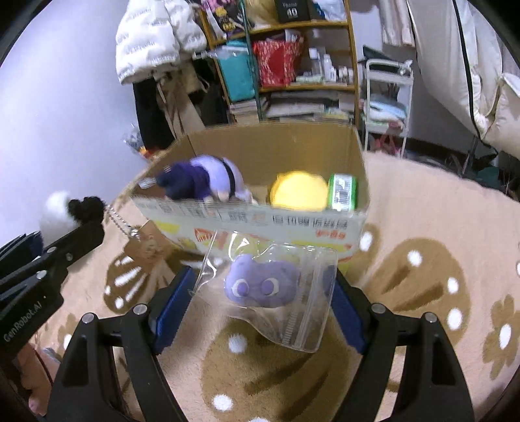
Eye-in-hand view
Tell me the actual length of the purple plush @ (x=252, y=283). About 3.8 cm
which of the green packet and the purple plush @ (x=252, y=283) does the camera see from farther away The green packet
